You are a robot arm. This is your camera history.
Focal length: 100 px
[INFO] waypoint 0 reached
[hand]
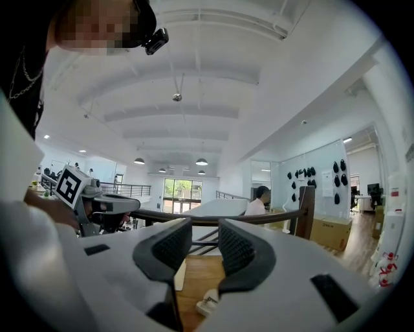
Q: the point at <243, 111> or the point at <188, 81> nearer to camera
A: point at <188, 81>
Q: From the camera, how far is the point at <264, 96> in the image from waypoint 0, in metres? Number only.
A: 1.49
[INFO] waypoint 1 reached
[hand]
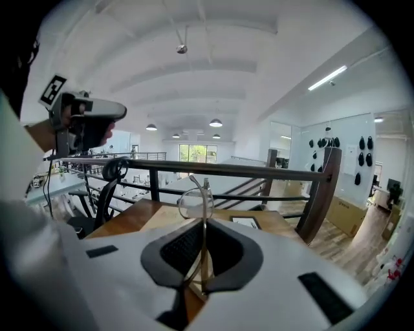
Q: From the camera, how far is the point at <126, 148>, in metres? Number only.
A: 5.10
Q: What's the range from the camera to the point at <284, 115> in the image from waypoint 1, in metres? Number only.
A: 2.46
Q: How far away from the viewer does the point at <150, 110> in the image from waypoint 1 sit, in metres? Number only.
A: 4.37
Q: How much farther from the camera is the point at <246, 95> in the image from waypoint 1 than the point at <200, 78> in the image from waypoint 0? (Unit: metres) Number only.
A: 1.43
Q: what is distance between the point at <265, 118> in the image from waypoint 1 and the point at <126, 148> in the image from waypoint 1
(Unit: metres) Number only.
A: 7.26
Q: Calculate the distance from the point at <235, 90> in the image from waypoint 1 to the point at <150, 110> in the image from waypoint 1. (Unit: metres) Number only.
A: 4.35
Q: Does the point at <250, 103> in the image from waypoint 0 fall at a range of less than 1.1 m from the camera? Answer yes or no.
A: no
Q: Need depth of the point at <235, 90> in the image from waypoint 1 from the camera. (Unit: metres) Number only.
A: 3.01
